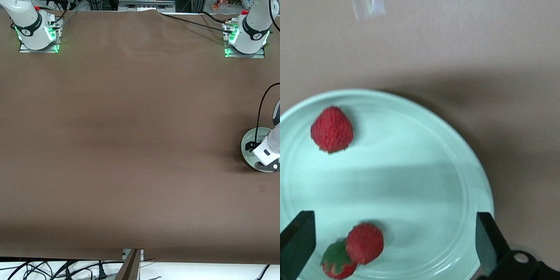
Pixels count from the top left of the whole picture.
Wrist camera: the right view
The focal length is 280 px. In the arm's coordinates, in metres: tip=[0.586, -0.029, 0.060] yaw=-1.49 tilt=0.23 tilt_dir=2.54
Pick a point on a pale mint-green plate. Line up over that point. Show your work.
Pale mint-green plate: at (418, 175)
Spot straight below the gripper: (412, 170)
Error right in the picture ~ 0.005 m
Error up in the picture ~ -0.004 m
Picture right, in the arm's axes = (cos(yaw), sin(yaw)) = (cos(-1.49), sin(-1.49)) = (0.081, -0.997)
Picture up, in the arm's axes = (-sin(yaw), cos(yaw)) = (0.997, 0.081)
Move = error right * picture right + error up * picture up = 0.005 * (0.081, -0.997) + (-0.004) * (0.997, 0.081) = (-0.004, -0.005) m
Target = tip + move = (0.586, -0.029) + (-0.004, -0.005) = (0.582, -0.034) m
Distance to move = sqrt((-0.004)**2 + (-0.005)**2) = 0.006 m
Lined up before the move (within 0.02 m)? 0.006 < 0.02, so yes
